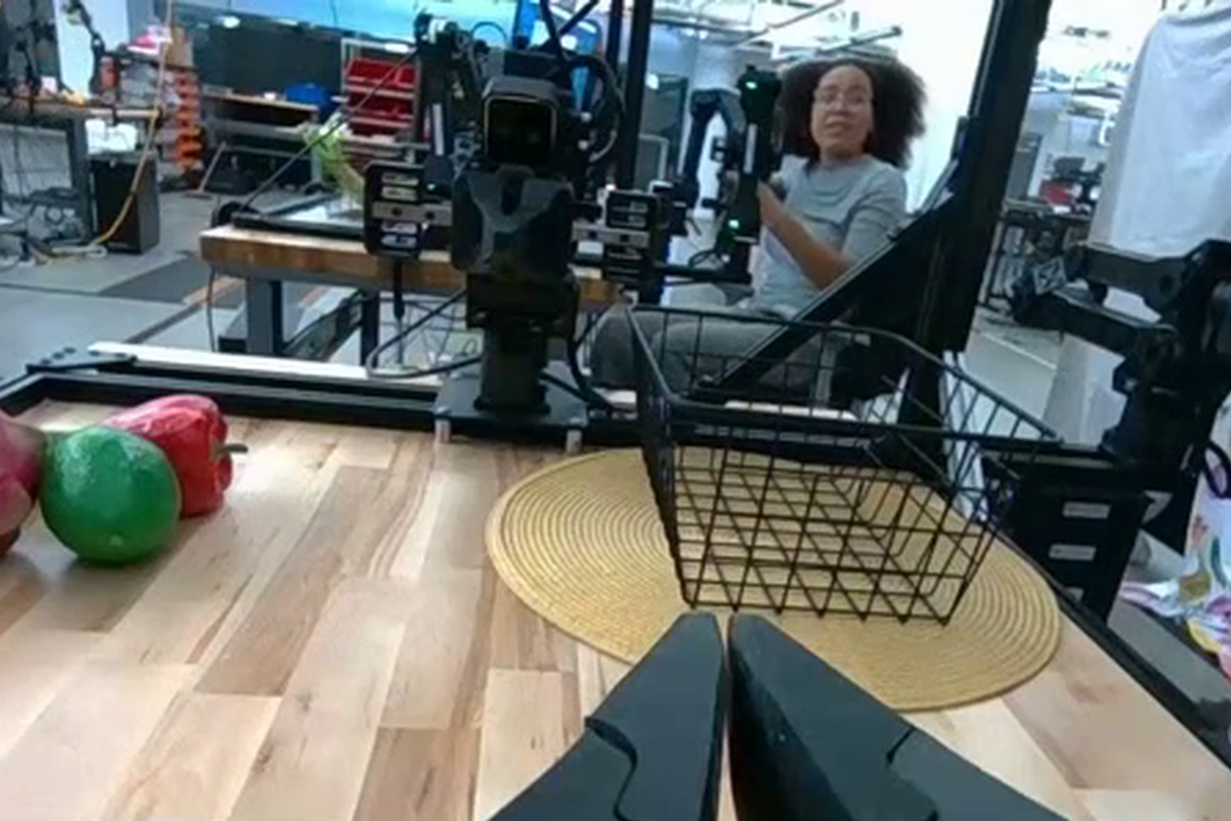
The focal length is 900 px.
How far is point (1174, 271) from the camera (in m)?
0.757
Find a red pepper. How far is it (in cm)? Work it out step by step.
Location: (174, 422)
Opposite edges: (150, 402), (225, 490)
Size in pixels = sqrt((225 - 150)^2 + (490 - 402)^2) = 116 px
Real size ≈ 6.6 cm
Distance = focal length * real size / size in pixels = 900 * 6.6 / 116 = 51.2 cm
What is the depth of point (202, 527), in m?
0.531
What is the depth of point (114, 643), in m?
0.411
